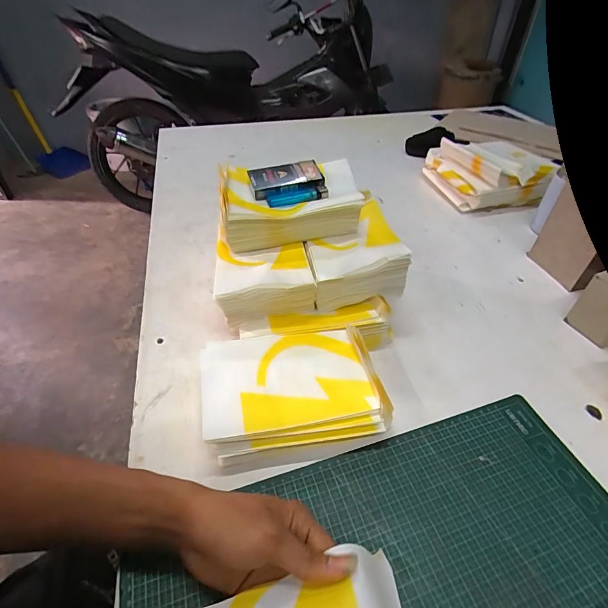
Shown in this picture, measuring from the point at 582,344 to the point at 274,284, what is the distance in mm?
446

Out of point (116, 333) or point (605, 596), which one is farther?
point (116, 333)

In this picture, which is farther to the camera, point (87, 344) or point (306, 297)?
point (87, 344)

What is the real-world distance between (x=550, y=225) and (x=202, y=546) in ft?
2.24

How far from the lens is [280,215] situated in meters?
0.47

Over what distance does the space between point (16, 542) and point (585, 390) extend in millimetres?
609

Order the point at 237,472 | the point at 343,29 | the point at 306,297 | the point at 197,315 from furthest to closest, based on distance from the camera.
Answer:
the point at 343,29 > the point at 197,315 > the point at 306,297 > the point at 237,472

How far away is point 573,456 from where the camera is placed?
393 mm

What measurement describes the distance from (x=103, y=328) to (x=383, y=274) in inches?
53.19

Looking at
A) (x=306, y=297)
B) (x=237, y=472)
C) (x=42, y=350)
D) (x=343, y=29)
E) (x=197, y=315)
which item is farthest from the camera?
(x=343, y=29)

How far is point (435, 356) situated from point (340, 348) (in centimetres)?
15.3

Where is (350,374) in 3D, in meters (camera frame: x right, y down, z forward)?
(0.051, 0.077, 0.401)

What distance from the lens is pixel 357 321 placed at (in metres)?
0.46

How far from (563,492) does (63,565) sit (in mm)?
523

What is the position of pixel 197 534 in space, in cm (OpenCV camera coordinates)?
(-7.7, 16.6, 26.3)

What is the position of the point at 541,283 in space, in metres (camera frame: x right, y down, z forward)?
(0.403, -0.035, 0.620)

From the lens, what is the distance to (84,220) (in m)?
2.08

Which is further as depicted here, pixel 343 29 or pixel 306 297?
pixel 343 29

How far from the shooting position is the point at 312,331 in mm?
448

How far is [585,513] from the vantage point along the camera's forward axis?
1.144ft

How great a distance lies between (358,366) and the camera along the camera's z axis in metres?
0.41

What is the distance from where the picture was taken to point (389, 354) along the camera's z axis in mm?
491

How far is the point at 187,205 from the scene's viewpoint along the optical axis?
75.9cm
